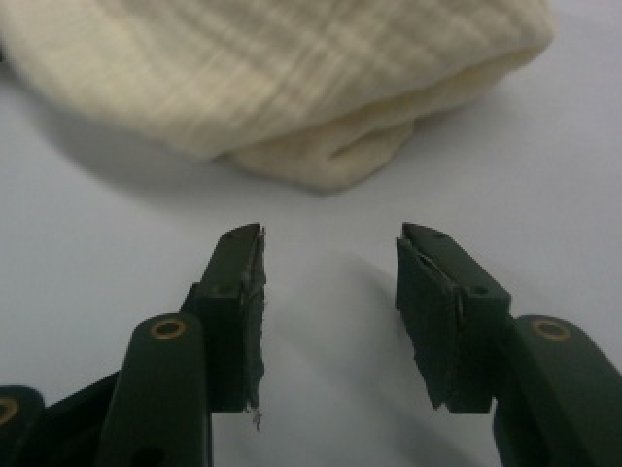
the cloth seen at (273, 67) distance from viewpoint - 114 mm
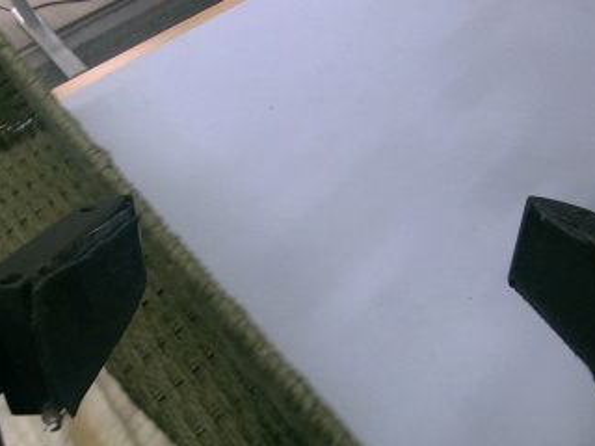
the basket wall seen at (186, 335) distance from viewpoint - 222 mm
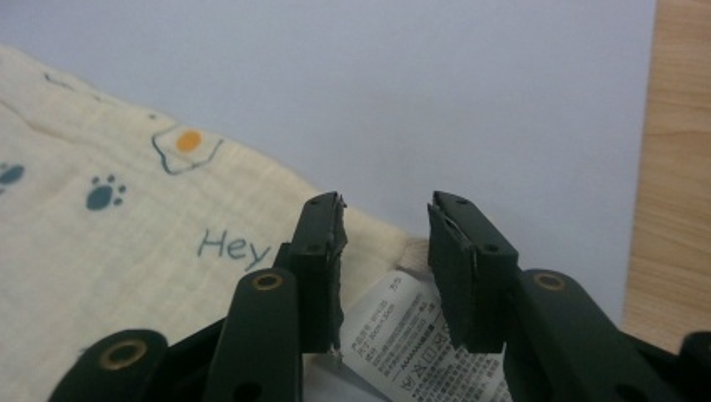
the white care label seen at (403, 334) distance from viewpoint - 88 mm
